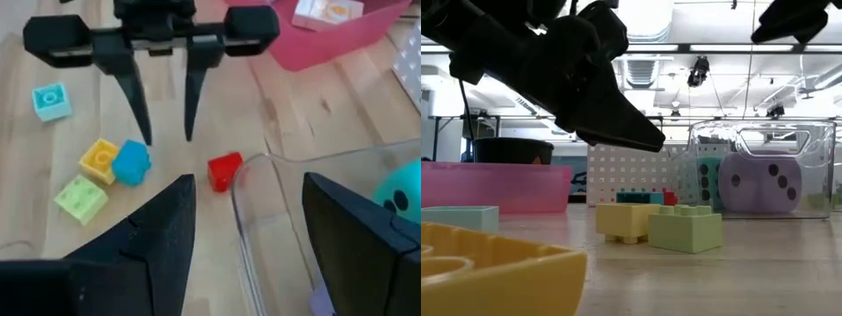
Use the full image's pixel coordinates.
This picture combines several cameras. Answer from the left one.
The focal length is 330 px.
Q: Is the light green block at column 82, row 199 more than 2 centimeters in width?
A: Yes.
